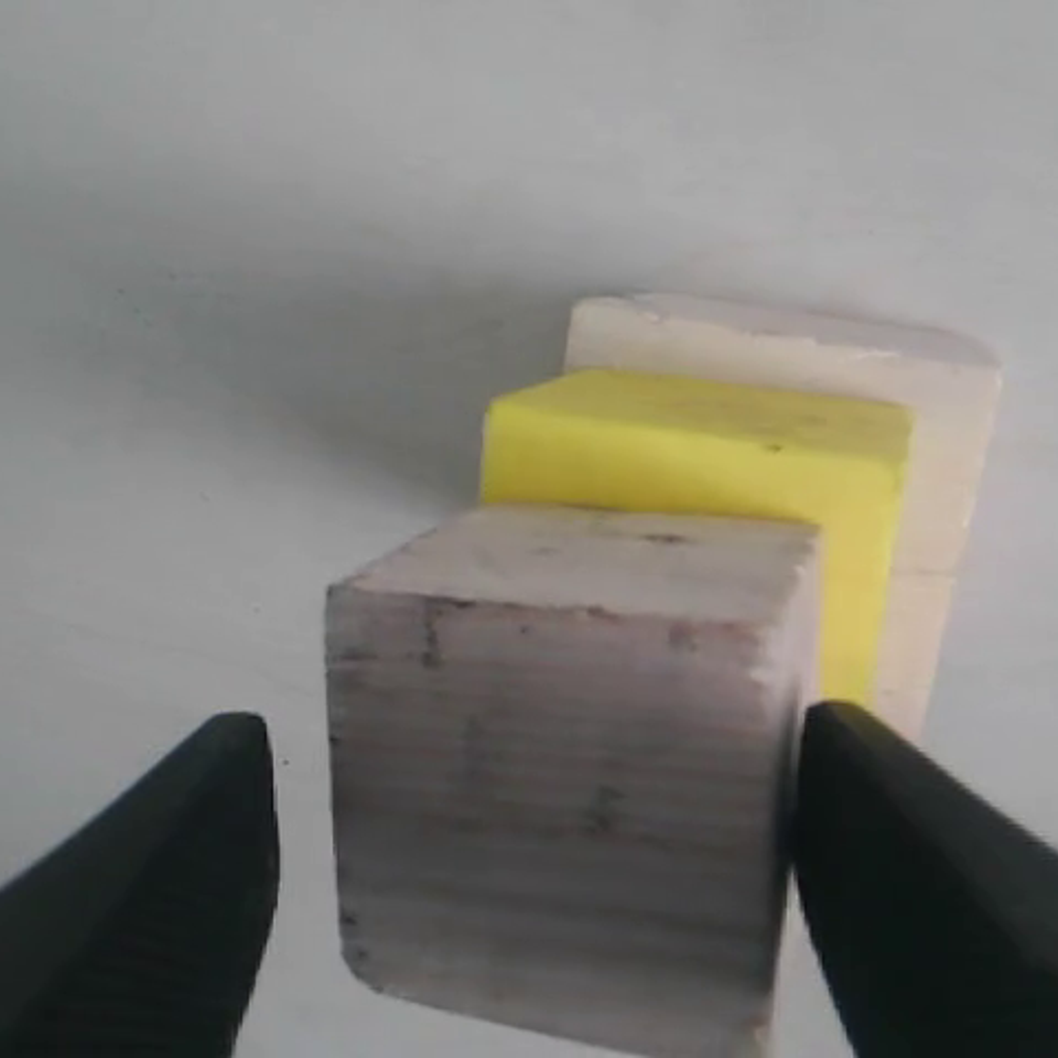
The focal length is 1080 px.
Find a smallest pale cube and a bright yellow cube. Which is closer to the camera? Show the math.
Smallest pale cube: pixel (571, 688), depth ≈ 11.4 cm
Bright yellow cube: pixel (591, 439), depth ≈ 15.8 cm
Compare the depths: 11.4 < 15.8
Closer to the camera: smallest pale cube
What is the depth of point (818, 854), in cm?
10.5
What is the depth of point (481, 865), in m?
0.122
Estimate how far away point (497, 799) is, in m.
0.120
